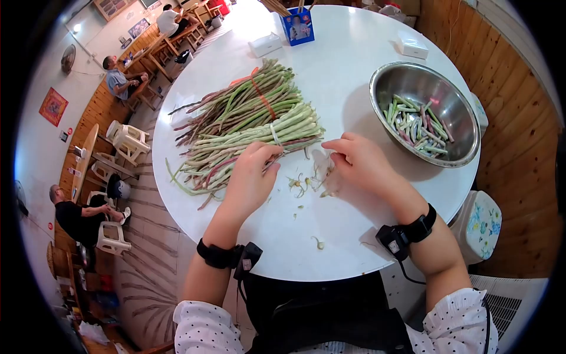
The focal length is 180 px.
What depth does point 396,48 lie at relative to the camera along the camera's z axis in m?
0.438

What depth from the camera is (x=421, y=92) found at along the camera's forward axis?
30.2cm

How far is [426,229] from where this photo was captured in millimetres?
219

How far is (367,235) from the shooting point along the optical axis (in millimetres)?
301

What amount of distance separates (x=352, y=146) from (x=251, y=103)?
0.799ft

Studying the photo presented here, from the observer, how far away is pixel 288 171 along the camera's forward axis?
37.4cm

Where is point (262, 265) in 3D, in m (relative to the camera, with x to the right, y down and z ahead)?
(-0.061, 0.178, 0.323)

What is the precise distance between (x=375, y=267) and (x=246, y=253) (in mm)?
231

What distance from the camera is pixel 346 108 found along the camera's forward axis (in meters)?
0.401

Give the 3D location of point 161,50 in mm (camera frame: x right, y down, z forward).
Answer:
(-2668, -2513, 2266)

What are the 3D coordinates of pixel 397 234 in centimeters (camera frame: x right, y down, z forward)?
(16.6, 9.6, 24.5)

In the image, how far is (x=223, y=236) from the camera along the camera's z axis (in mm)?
244

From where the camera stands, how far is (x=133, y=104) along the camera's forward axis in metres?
2.232

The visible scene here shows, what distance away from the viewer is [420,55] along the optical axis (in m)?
0.407

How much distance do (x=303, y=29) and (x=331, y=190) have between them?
548 millimetres
